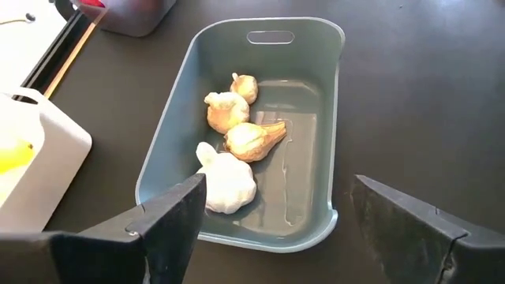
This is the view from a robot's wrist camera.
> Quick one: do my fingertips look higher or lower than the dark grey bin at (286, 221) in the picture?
higher
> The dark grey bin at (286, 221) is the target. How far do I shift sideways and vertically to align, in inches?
right 1 inch; down 4 inches
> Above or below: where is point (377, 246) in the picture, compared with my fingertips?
below
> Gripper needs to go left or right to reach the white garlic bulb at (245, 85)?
left
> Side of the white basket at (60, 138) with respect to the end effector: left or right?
left
